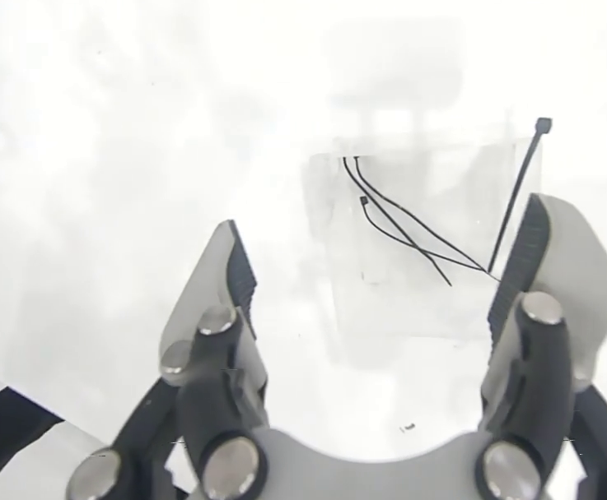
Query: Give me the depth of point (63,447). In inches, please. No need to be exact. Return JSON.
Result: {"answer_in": 84}
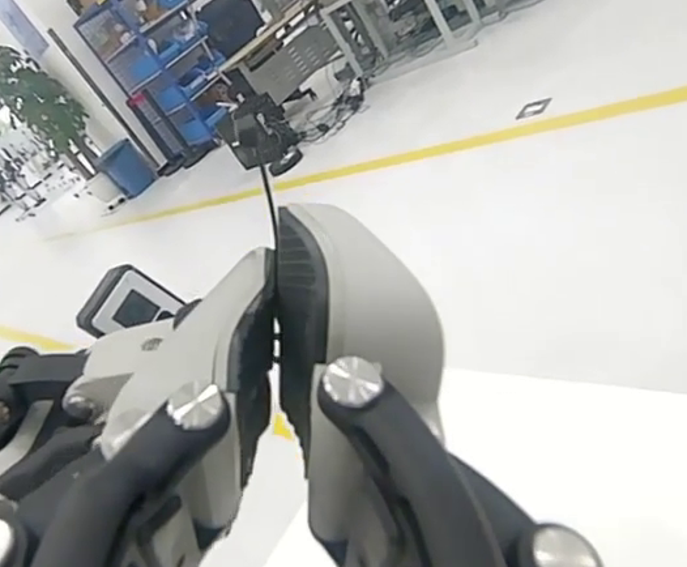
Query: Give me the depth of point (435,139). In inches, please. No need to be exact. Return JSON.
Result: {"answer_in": 110}
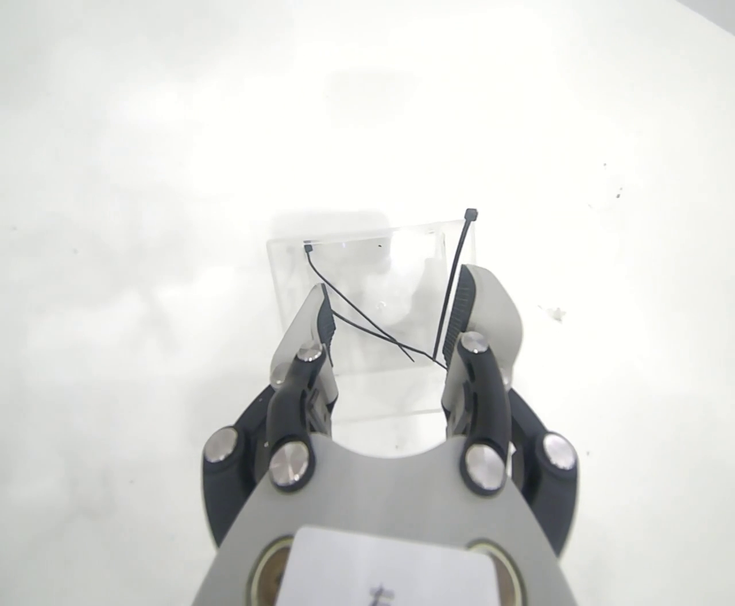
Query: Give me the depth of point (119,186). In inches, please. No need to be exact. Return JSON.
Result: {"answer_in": 6}
